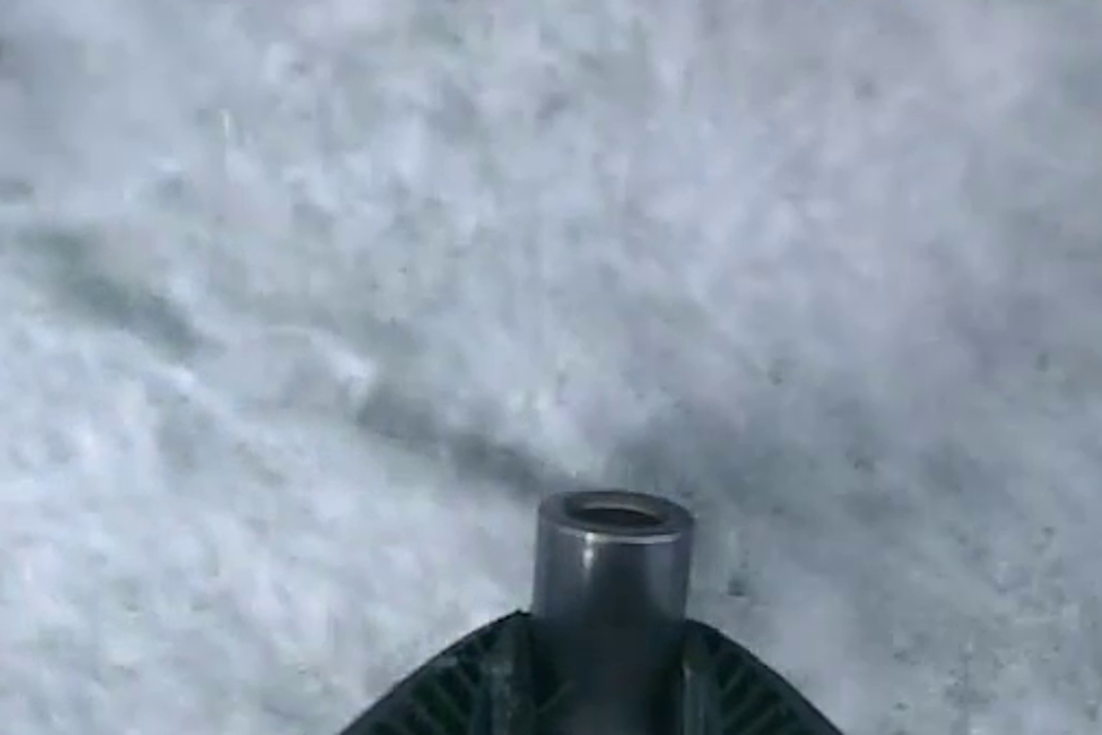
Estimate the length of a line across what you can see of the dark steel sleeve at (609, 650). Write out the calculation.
Real size ≈ 1.7 cm
Endpoints: (533, 645), (678, 656)
Size in the image = √((678 − 533)² + (656 − 645)²) = 145 px
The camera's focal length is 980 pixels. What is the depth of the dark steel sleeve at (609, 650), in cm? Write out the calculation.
Distance = focal length × real size ÷ size in the image = 980 × 1.7 ÷ 145 = 11.5 cm
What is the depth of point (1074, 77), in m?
0.114
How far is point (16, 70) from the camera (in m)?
0.112
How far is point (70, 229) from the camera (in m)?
0.117
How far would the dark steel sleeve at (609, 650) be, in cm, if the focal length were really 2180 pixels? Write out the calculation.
Distance = focal length × real size ÷ size in the image = 2180 × 1.7 ÷ 145 = 25.6 cm
